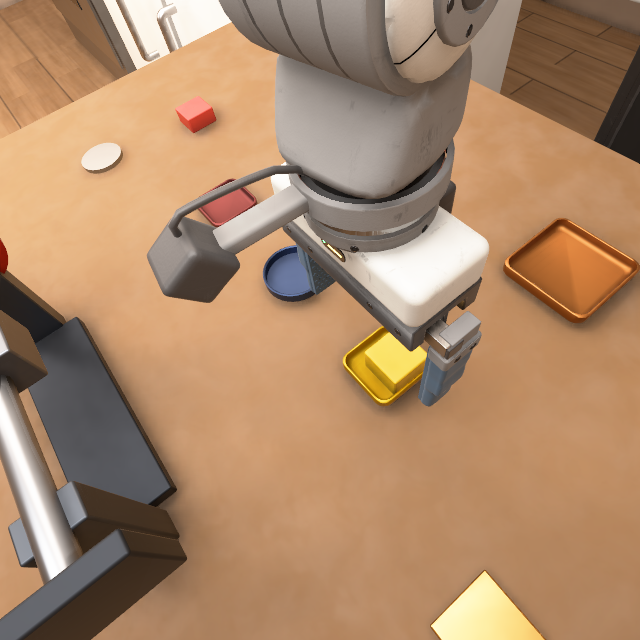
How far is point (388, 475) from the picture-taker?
0.355 m

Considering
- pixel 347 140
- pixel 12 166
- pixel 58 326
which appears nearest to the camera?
pixel 347 140

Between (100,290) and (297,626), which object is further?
(100,290)

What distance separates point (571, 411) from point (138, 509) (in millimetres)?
345

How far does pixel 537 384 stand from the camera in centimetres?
37.7

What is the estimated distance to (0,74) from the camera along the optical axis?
7.966 ft

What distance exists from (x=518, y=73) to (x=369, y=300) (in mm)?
2127

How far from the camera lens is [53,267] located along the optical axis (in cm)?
51.8

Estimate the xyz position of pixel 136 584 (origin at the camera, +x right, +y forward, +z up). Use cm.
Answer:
(-9.4, 22.6, -13.6)

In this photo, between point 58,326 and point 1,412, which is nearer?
point 1,412

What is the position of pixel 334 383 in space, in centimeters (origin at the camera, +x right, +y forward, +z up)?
(1.3, 40.1, -5.8)

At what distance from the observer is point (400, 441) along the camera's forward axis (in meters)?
0.367

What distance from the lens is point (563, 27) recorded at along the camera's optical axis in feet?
6.589

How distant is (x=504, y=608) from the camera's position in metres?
0.299

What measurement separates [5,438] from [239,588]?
19.3cm

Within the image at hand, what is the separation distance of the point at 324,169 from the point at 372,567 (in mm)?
290

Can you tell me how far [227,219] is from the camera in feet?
1.701

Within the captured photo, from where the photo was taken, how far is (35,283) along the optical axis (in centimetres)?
50.8

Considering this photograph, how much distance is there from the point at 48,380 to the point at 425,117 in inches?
16.79

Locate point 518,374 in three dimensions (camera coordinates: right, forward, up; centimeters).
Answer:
(17.4, 38.4, -4.8)

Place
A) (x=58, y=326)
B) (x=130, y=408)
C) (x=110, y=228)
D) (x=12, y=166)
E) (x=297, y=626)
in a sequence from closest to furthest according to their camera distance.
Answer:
(x=297, y=626) → (x=130, y=408) → (x=58, y=326) → (x=110, y=228) → (x=12, y=166)

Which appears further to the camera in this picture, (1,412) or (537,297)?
(537,297)

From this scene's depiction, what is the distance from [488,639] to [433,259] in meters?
0.268
